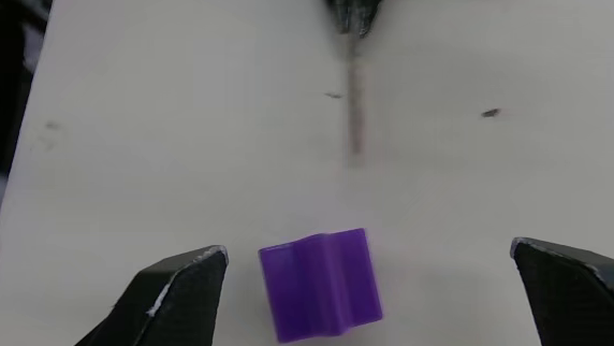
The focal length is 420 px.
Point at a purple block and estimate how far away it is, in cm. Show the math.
Pixel: (320, 280)
Edges: (268, 297), (374, 275)
Size in the image = sqrt((374 - 268)**2 + (297 - 275)**2) = 108 px
Actual size ~ 3.0 cm
Depth = focal length * actual size / size in the image = 420 * 3.0 / 108 = 11.7 cm
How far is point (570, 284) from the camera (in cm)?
7.8
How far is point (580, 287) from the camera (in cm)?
7.5
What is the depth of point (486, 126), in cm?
15.3
